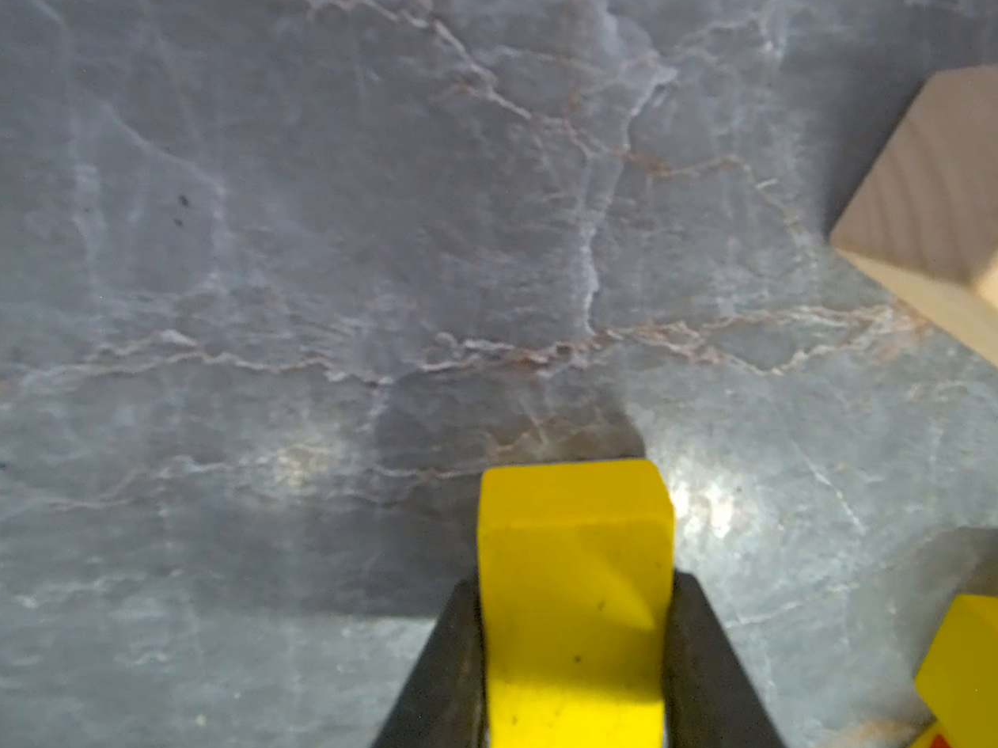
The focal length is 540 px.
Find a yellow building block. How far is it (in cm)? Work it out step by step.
Location: (574, 524)
Edge pixels: (483, 625), (665, 625)
Span in the image = 665 - 483 = 182 px
True span: about 2.8 cm
Distance from the camera = focal length * true span / span in the image = 540 * 2.8 / 182 = 8.3 cm
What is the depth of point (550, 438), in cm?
9.3
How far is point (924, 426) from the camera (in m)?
0.104
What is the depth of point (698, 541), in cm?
10.3
